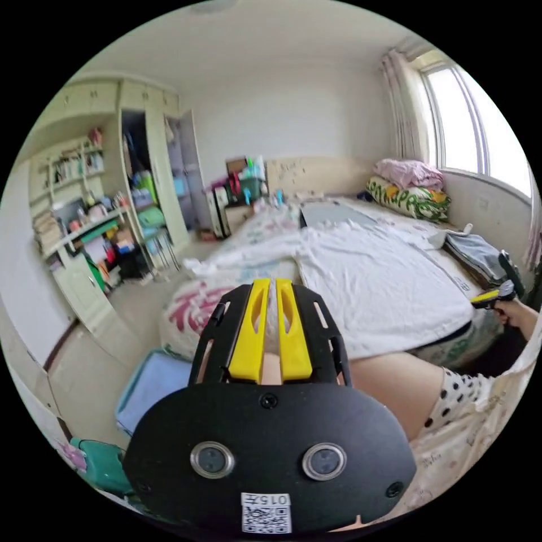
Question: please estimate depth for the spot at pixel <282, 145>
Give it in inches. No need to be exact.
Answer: About 79 inches.

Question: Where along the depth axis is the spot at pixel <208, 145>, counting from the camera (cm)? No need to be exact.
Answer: About 203 centimeters.

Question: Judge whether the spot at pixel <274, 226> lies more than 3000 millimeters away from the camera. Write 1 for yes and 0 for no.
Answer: 0

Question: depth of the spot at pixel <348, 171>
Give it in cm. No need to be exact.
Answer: About 203 centimeters.

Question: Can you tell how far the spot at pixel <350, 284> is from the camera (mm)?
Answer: About 449 millimeters.

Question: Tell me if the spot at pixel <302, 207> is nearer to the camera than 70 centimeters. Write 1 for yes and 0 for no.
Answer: 0

